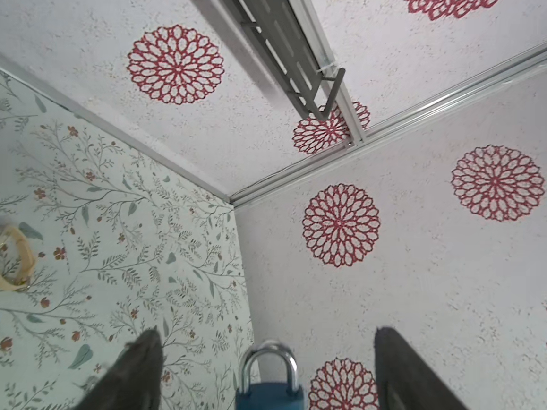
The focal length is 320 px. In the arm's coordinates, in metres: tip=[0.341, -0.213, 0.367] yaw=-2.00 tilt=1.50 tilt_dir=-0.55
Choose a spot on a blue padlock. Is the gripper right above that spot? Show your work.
Blue padlock: pixel (269, 404)
Spot straight below the gripper: left of the image
Error right in the image ~ 0.029 m
Error up in the image ~ -0.002 m
Image right, in the arm's axes = (cos(yaw), sin(yaw)) = (cos(-2.00), sin(-2.00)) = (-0.416, -0.909)
Image up, in the arm's axes = (-sin(yaw), cos(yaw)) = (0.909, -0.416)
Move = error right * image right + error up * image up = 0.029 * (-0.416, -0.909) + (-0.002) * (0.909, -0.416) = (-0.014, -0.026) m
Target = tip + move = (0.341, -0.213) + (-0.014, -0.026) = (0.327, -0.239) m
Length of the move = sqrt((-0.014)**2 + (-0.026)**2) = 0.030 m
Lined up (within 0.02 m)? 0.030 >= 0.02, so no
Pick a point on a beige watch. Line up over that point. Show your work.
Beige watch: pixel (1, 232)
Spot straight below the gripper: left of the image
Error right in the image ~ -0.002 m
Error up in the image ~ 0.204 m
Image right, in the arm's axes = (cos(yaw), sin(yaw)) = (cos(-2.00), sin(-2.00)) = (-0.416, -0.909)
Image up, in the arm's axes = (-sin(yaw), cos(yaw)) = (0.909, -0.416)
Move = error right * image right + error up * image up = -0.002 * (-0.416, -0.909) + 0.204 * (0.909, -0.416) = (0.186, -0.083) m
Target = tip + move = (0.341, -0.213) + (0.186, -0.083) = (0.527, -0.296) m
Length of the move = sqrt(0.186**2 + (-0.083)**2) = 0.204 m
Lined up to begin with (within 0.02 m)? 0.204 >= 0.02, so no
